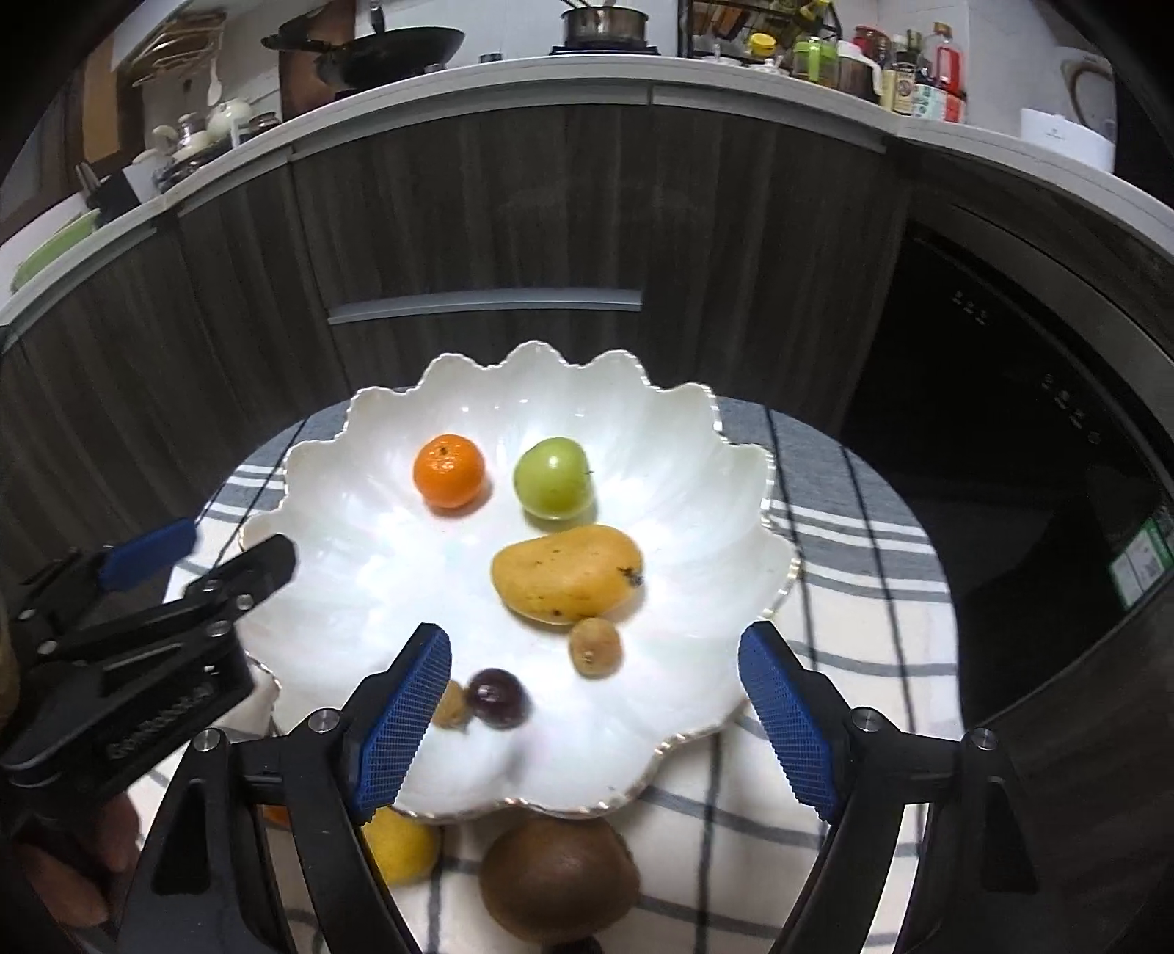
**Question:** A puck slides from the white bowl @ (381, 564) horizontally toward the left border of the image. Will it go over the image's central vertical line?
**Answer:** No.

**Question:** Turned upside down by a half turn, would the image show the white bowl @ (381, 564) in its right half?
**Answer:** Yes.

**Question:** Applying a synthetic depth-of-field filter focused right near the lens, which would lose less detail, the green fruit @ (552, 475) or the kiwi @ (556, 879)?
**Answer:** The kiwi.

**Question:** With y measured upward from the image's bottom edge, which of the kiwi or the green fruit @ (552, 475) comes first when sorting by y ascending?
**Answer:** The kiwi.

